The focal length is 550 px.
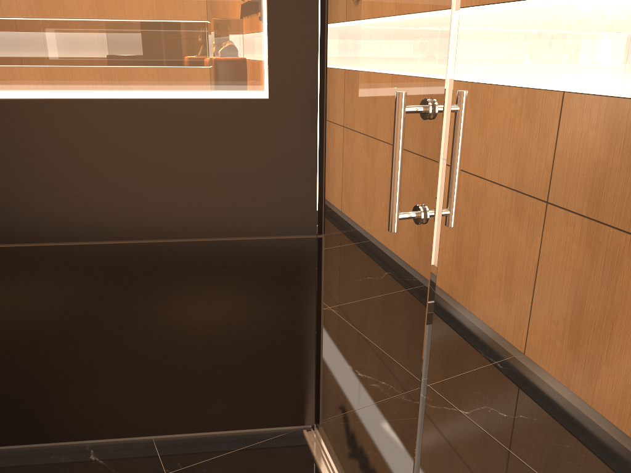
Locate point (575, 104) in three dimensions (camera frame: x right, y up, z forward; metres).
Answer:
(1.14, 0.58, 2.39)

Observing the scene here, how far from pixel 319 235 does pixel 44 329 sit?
1.12m

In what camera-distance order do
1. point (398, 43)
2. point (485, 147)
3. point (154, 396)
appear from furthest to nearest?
point (485, 147), point (154, 396), point (398, 43)

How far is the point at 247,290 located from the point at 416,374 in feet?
3.10

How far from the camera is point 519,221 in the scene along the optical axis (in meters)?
2.83

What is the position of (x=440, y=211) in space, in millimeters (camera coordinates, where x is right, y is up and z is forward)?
(279, 56, 1222)

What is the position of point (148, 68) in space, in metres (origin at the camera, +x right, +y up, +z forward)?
(-0.57, 0.57, 1.86)

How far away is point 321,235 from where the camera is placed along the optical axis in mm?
2043

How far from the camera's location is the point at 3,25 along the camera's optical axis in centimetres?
176

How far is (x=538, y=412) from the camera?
8.49ft

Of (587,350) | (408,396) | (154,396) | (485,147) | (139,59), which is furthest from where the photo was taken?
(485,147)

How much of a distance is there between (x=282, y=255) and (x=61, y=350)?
947mm

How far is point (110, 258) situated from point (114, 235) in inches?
3.7

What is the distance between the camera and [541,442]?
2.39 metres

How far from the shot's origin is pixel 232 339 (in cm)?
222

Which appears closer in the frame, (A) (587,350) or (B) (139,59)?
(B) (139,59)

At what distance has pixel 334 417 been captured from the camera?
6.87 feet

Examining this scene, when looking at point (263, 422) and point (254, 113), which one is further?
point (263, 422)

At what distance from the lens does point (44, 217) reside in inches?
77.7

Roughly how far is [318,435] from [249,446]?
30cm

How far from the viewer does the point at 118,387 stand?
2.23m

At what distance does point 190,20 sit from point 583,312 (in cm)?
204
